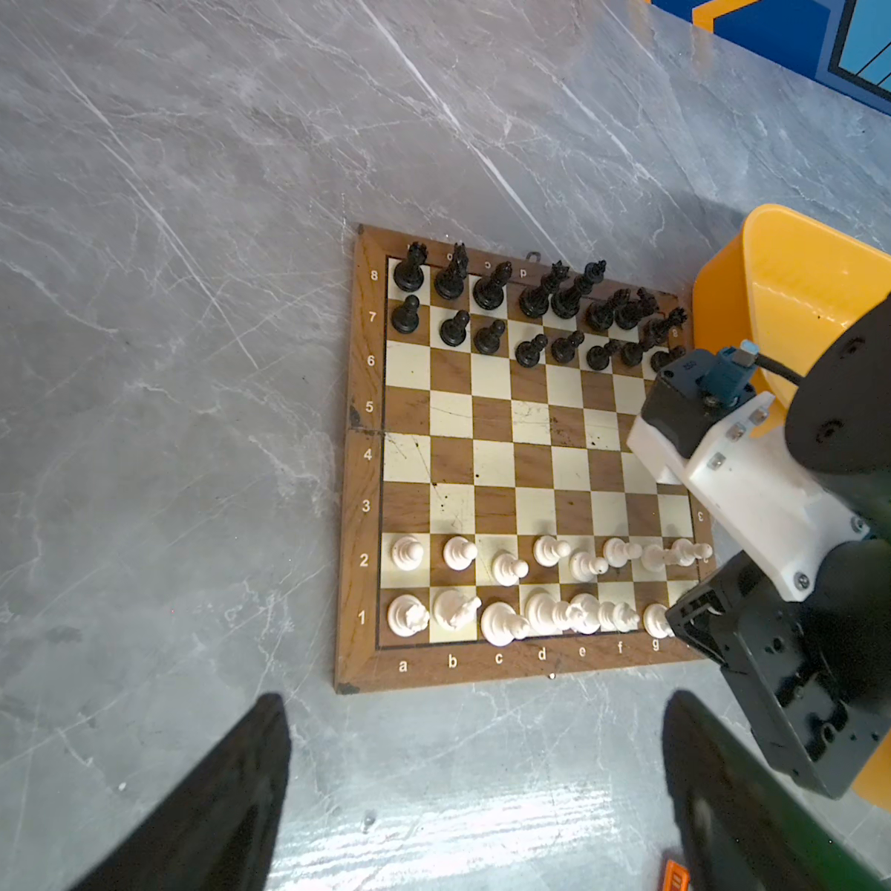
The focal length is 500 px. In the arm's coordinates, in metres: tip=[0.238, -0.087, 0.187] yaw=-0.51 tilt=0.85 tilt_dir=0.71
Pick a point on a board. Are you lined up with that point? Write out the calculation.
Board: at (484, 450)
Going straight down, the gripper lands at: (349, 656)
Gap right in the picture ≈ 0.068 m
Gap up in the picture ≈ 0.102 m
Picture right, in the arm's axes = (cos(yaw), sin(yaw)) = (cos(-0.51), sin(-0.51)) = (0.873, -0.488)
Picture up, in the arm's axes = (-sin(yaw), cos(yaw)) = (0.488, 0.873)
Move = gap right × picture right + gap up × picture up = 0.068 × (0.873, -0.488) + 0.102 × (0.488, 0.873) = (0.109, 0.056) m
Goal = tip + move = (0.238, -0.087) + (0.109, 0.056) = (0.347, -0.031) m
Length of the move = √(0.109² + 0.056²) = 0.123 m
Lined up (within 0.02 m)? 0.123 ≥ 0.02, so no
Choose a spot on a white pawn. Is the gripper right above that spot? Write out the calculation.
White pawn: at (549, 552)
Going straight down, the gripper lands at: (349, 656)
Gap right in the picture ≈ 0.103 m
Gap up in the picture ≈ 0.049 m
Picture right, in the arm's axes = (cos(yaw), sin(yaw)) = (cos(-0.51), sin(-0.51)) = (0.873, -0.488)
Picture up, in the arm's axes = (-sin(yaw), cos(yaw)) = (0.488, 0.873)
Move = gap right × picture right + gap up × picture up = 0.103 × (0.873, -0.488) + 0.049 × (0.488, 0.873) = (0.114, -0.007) m
Goal = tip + move = (0.238, -0.087) + (0.114, -0.007) = (0.352, -0.094) m
Length of the move = √(0.114² + (-0.007)²) = 0.114 m
Lined up (within 0.02 m)? 0.114 ≥ 0.02, so no
